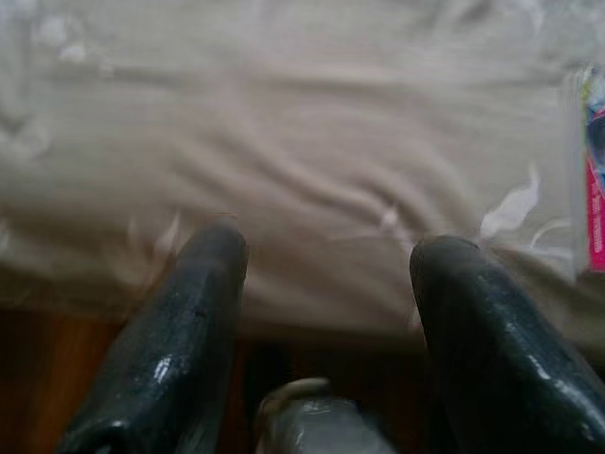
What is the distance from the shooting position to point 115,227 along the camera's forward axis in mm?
239

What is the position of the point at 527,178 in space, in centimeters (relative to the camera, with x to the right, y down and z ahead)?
(14.4, -3.1, 24.9)

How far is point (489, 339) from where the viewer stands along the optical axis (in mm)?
62

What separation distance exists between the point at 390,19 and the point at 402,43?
0.02 metres

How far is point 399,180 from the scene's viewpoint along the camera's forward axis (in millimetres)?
244

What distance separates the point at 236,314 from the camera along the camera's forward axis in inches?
3.19

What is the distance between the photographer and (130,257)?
0.25 m

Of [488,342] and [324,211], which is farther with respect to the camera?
[324,211]

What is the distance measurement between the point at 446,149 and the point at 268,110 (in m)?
0.12

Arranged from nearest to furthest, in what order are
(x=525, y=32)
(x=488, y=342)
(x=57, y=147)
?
(x=488, y=342)
(x=57, y=147)
(x=525, y=32)

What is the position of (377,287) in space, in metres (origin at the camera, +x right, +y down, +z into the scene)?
(0.048, 0.039, 0.252)

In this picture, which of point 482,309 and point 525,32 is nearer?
point 482,309

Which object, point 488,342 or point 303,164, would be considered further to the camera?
point 303,164

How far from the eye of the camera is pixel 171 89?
0.24m

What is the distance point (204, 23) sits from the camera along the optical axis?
0.825 feet

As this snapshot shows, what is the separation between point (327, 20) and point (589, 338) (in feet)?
0.91

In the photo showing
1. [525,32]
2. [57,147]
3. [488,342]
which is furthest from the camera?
[525,32]

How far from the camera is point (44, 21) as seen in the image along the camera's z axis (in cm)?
24.4

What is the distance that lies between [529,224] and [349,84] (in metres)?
0.14

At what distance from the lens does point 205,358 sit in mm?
60

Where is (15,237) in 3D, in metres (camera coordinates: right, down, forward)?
(-0.178, 0.007, 0.240)

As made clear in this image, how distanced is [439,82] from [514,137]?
6.1cm

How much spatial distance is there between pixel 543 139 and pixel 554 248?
0.236 ft
